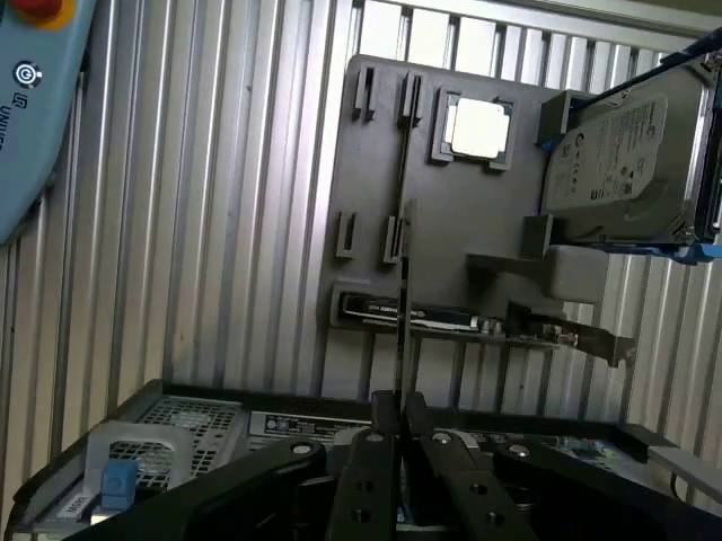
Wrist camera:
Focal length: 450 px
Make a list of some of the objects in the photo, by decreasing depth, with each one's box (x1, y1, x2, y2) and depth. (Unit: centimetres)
- blue-gray control box: [0, 0, 96, 243]; 28.6 cm
- silver hard drive: [542, 56, 721, 246]; 25.8 cm

